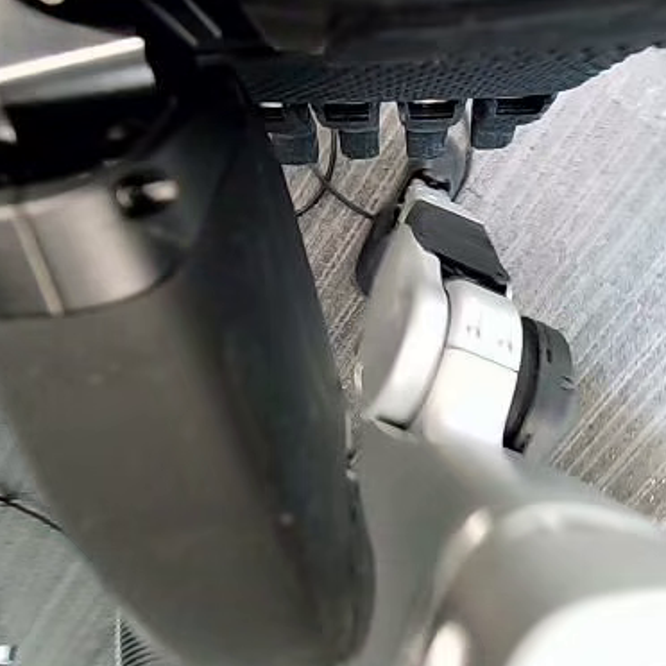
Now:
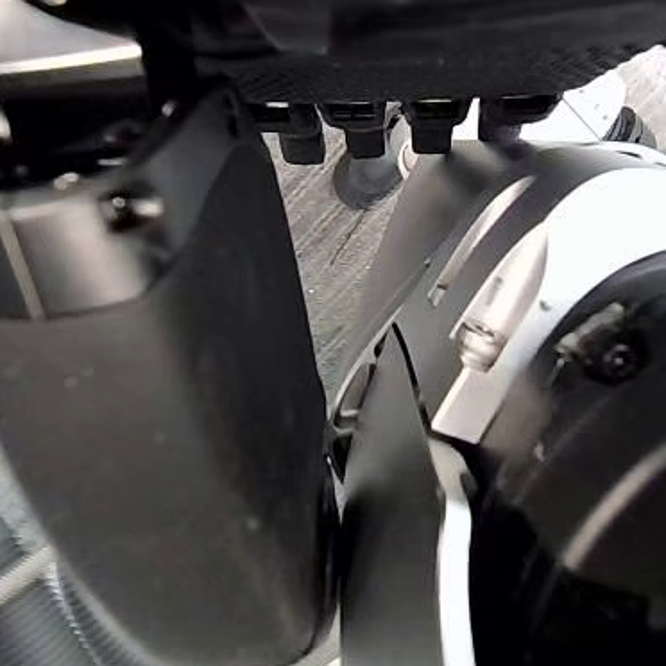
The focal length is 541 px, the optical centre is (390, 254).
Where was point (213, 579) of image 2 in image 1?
on the gripper
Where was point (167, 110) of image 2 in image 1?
on the gripper
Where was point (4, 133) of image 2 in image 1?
on the gripper
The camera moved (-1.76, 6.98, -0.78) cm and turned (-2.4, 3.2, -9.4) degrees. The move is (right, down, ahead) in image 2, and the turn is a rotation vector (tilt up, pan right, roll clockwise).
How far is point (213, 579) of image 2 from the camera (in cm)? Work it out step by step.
Same point in image 1: it moves with the camera, so can't triangulate
Estimated depth ≈ 5.8 cm
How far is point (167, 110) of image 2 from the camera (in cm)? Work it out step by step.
Same point in image 1: it moves with the camera, so can't triangulate
Estimated depth ≈ 5.2 cm
